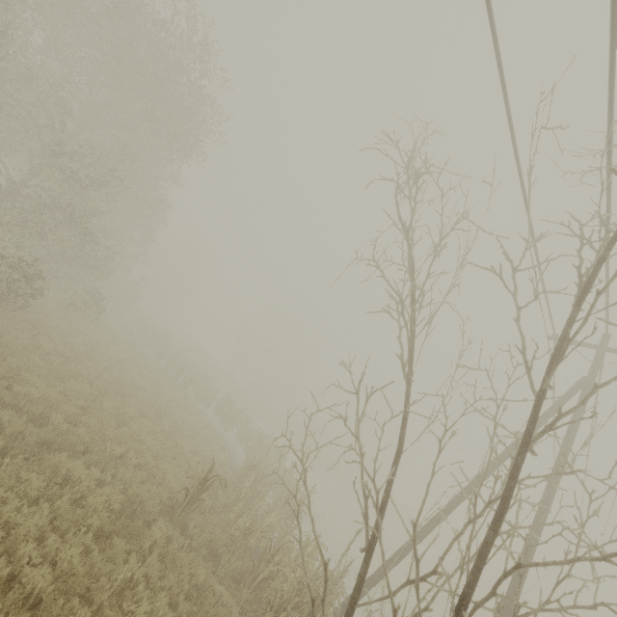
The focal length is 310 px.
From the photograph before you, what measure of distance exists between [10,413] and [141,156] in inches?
787

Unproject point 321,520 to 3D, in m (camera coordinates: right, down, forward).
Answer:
(0.82, 13.38, 19.50)

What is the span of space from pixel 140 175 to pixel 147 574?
928 inches

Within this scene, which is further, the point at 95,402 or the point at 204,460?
the point at 204,460

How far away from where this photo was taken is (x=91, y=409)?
10523 mm

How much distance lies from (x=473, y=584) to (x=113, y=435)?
33.9 feet

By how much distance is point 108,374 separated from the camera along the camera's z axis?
44.7 feet

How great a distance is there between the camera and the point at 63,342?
13.5m

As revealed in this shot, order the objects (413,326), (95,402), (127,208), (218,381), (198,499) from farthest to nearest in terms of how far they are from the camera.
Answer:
1. (218,381)
2. (127,208)
3. (95,402)
4. (198,499)
5. (413,326)

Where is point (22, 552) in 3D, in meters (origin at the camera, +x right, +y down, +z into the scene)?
(-4.51, 3.85, 4.86)

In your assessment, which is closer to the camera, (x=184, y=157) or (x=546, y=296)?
(x=546, y=296)

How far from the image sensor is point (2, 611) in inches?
165

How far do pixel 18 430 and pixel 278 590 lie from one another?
748 cm

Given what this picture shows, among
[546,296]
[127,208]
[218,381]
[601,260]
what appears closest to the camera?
[601,260]

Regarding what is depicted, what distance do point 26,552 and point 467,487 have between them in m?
10.6

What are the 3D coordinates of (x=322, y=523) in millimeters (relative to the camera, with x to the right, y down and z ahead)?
(866, 13287, 19109)

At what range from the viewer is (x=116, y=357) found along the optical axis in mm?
17797

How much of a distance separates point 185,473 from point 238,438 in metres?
11.3

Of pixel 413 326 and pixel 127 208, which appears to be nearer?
pixel 413 326

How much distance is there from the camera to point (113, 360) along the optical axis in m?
16.0

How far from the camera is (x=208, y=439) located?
1600 centimetres

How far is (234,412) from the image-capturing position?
21641 millimetres
